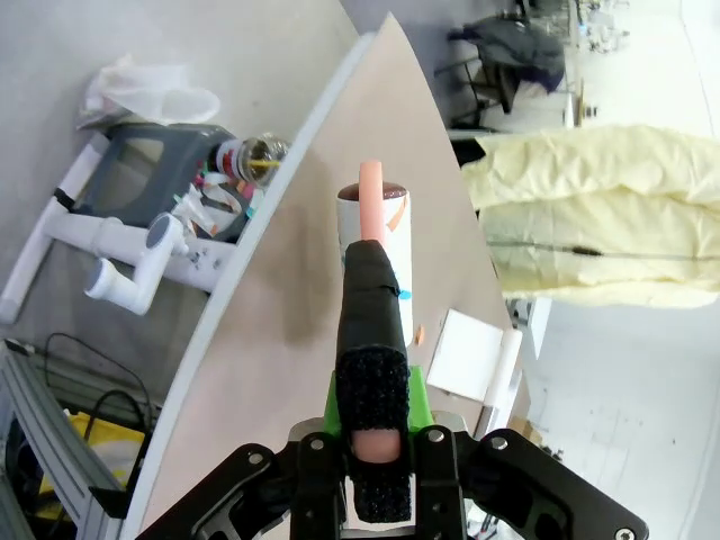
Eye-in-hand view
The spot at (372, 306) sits 13cm from the camera.
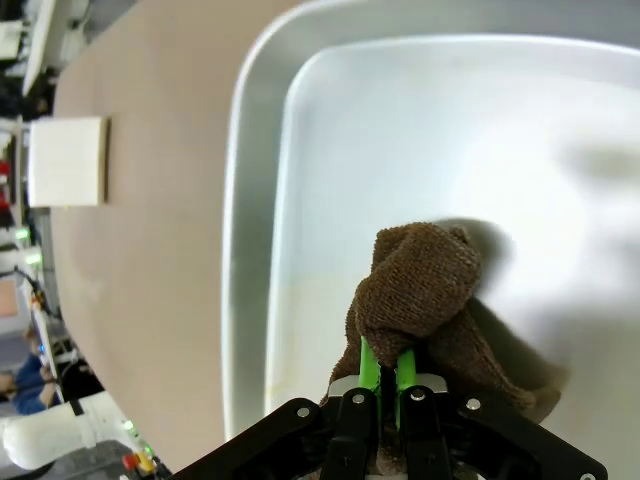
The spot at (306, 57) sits 17cm from the camera.
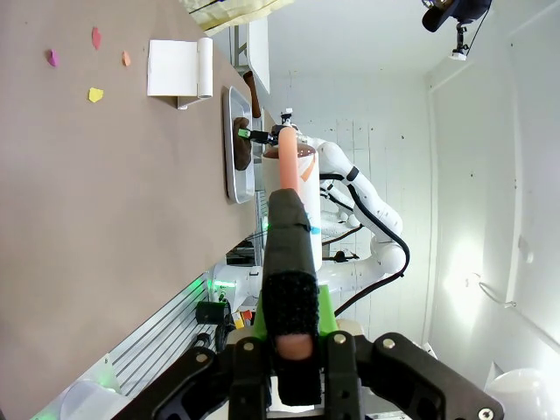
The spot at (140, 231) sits 45cm from the camera.
